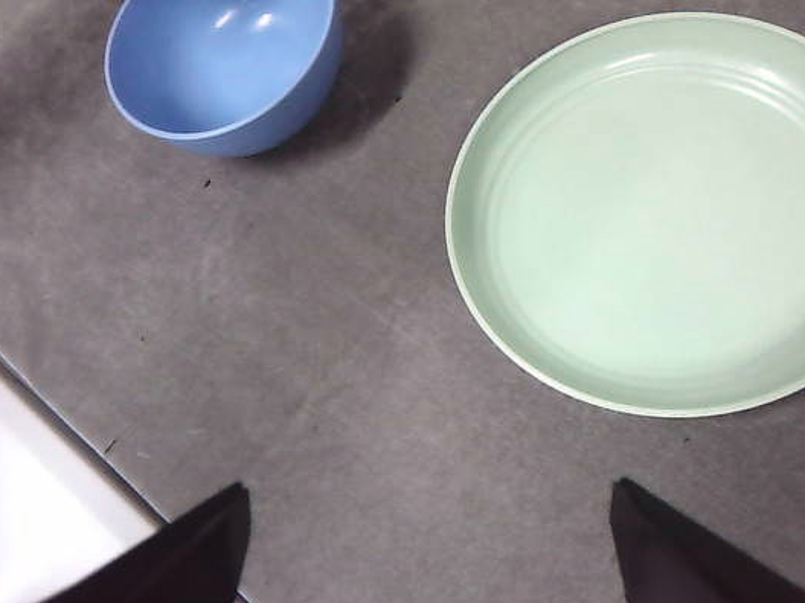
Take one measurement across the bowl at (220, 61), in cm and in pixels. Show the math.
Actual size ≈ 12.6 cm
Edge pixels: (104, 67), (337, 67)
Apparent size = 337 - 104 = 233 px
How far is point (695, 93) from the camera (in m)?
0.348
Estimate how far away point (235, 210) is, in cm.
39.4
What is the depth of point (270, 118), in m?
0.350
